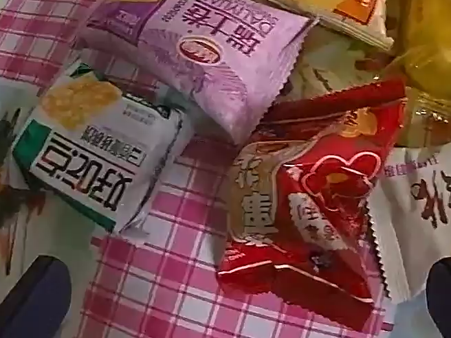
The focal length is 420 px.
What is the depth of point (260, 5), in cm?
17.4
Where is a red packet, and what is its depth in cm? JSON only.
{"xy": [302, 177], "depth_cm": 12.4}
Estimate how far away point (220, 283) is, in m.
0.16
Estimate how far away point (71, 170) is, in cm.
15.7
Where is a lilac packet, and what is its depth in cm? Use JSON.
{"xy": [218, 47], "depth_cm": 16.2}
